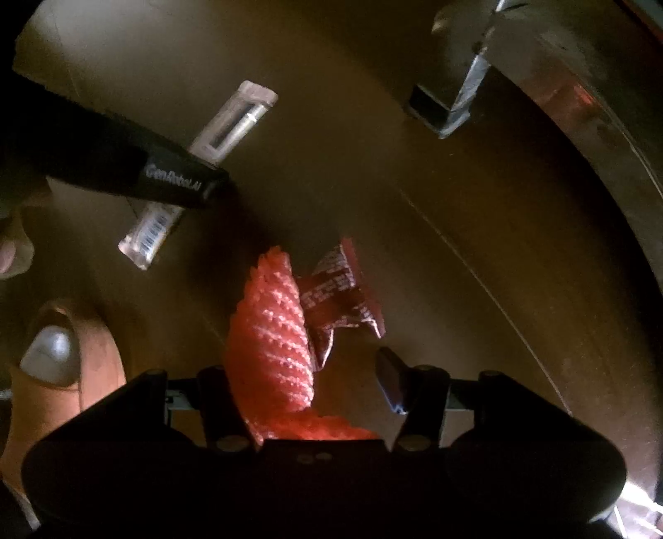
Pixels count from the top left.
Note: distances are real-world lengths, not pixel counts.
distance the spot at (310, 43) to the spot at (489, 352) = 24 centimetres.
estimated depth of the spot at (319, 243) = 16 centimetres.
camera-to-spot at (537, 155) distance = 15 centimetres.
